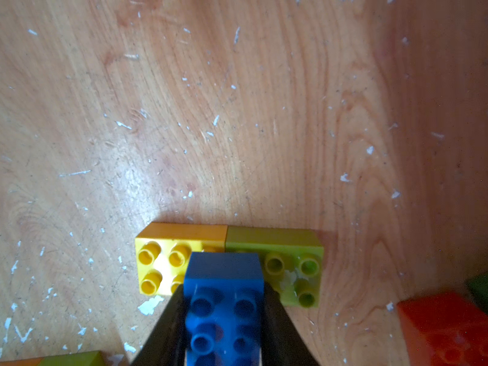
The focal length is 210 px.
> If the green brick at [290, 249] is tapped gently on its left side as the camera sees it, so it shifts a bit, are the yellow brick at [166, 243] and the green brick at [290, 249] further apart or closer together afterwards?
further apart
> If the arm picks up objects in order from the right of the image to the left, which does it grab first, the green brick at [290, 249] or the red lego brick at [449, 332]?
the red lego brick
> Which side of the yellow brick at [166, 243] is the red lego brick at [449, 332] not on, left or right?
left
